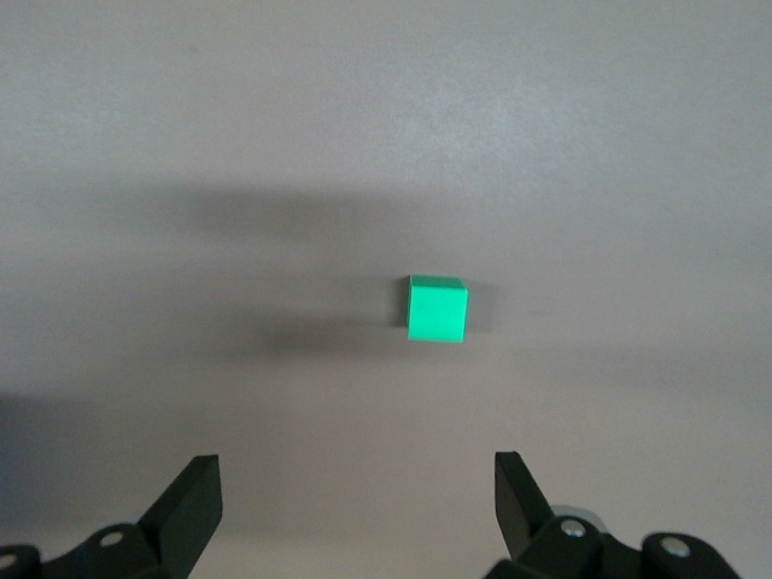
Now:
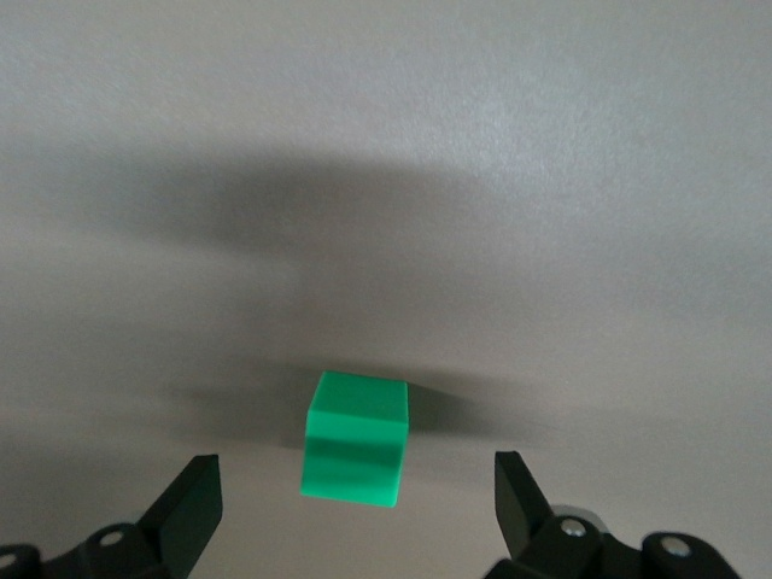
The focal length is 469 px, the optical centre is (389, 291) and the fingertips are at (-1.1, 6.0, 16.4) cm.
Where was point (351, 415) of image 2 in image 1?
[439, 288]
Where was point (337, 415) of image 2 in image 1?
[427, 288]
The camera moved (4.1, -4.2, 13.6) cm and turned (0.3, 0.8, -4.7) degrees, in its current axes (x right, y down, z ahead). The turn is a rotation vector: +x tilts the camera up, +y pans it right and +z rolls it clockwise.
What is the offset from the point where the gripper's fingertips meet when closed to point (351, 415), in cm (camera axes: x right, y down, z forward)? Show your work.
Match in image 1: (439, 288)
Lens distortion: small
Without the rotation = (439, 288) rotated by (-0.3, -0.8, 4.7) degrees = (432, 294)
Parallax in y = 294 - 415 = -121 px
Pixels from centre = 294 - 291 = 3 px
Depth = (focal length * move down - pixels from centre * move ahead) / parallax = (469 * (-4.2) - 3 * 13.6) / (-121) = (-1969.8 - 40.8) / (-121) = -2010.6 / (-121) = 16.6 cm
Right of the camera = (x - centre x) * depth / focal length = (351 - 389) * 16.6 / 469 = -1.3 cm
Down from the camera = (y - centre y) * depth / focal length = (415 - 291) * 16.6 / 469 = 4.4 cm
From the fingertips = (right, down, depth) - fingertips = (-1.3, 4.4, 16.6) - (-1.1, 6.0, 16.4) = (-0.2, -1.6, 0.2) cm
Between the fingers? maybe
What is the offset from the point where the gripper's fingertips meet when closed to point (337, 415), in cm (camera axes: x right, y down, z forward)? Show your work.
Match in image 1: (427, 288)
Lens distortion: small
Without the rotation = (427, 288) rotated by (-0.3, -0.8, 4.7) degrees = (420, 293)
Parallax in y = 293 - 415 = -122 px
Pixels from centre = 293 - 291 = 2 px
Depth = (focal length * move down - pixels from centre * move ahead) / parallax = (469 * (-4.2) - 2 * 13.6) / (-122) = (-1969.8 - 27.2) / (-122) = -1997 / (-122) = 16.4 cm
Right of the camera = (x - centre x) * depth / focal length = (337 - 389) * 16.4 / 469 = -1.8 cm
Down from the camera = (y - centre y) * depth / focal length = (415 - 291) * 16.4 / 469 = 4.3 cm
From the fingertips = (right, down, depth) - fingertips = (-1.8, 4.3, 16.4) - (-1.1, 6.0, 16.4) = (-0.7, -1.7, 0.0) cm
Between the fingers? maybe
